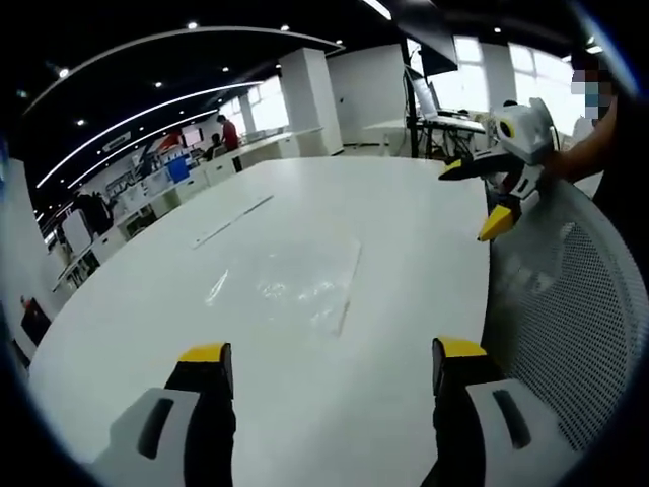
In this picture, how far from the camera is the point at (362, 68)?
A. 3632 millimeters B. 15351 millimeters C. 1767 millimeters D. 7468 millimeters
A. 3632 millimeters

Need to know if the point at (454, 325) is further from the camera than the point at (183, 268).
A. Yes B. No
B. No

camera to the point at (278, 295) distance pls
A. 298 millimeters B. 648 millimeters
A. 298 millimeters

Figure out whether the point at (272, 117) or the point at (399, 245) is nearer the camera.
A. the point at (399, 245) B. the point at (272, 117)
A. the point at (399, 245)

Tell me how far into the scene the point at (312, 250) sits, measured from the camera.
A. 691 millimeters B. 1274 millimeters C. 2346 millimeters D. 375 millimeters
D. 375 millimeters

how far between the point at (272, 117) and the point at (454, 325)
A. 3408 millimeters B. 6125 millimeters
B. 6125 millimeters

